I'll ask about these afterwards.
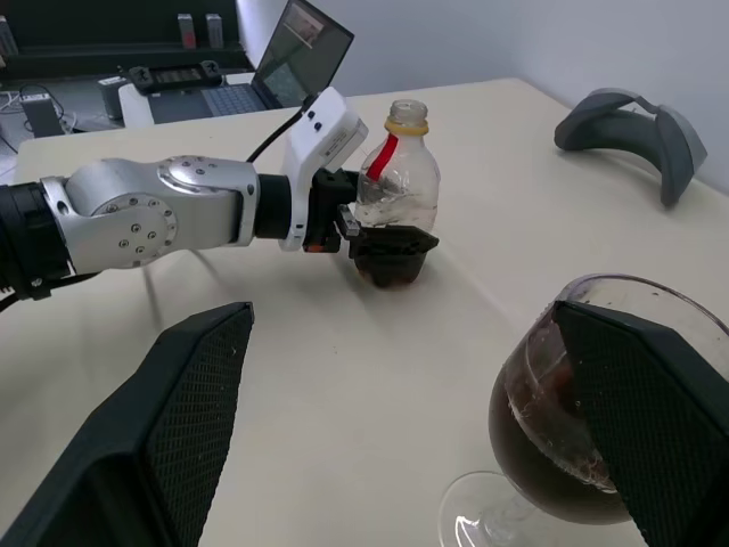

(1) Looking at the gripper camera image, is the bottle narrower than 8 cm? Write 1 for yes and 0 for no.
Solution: 1
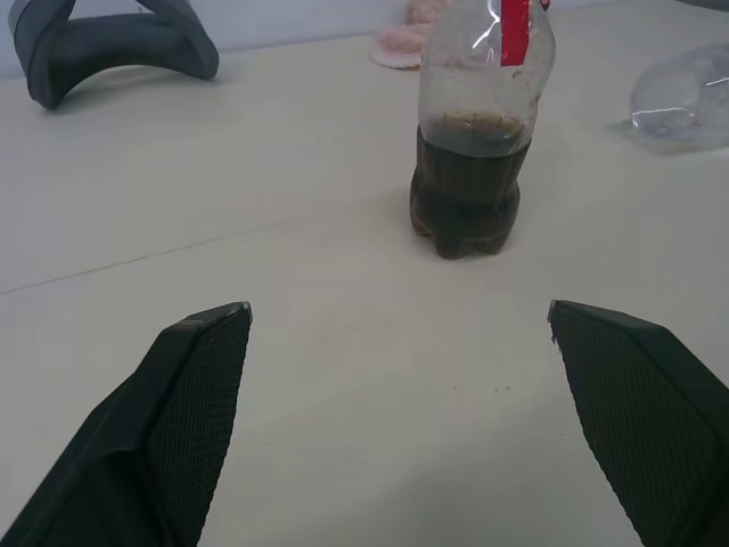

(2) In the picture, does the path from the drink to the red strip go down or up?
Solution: Up.
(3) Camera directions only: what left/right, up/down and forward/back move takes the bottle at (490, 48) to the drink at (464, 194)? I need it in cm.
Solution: Left by 0.4 cm, then down by 5.8 cm, then forward by 3.6 cm.
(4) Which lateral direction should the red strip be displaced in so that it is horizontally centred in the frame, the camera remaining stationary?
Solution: Left.
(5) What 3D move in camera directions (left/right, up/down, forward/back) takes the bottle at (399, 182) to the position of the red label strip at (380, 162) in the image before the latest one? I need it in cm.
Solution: Left by 1.4 cm, then up by 1.4 cm, then back by 0.4 cm.
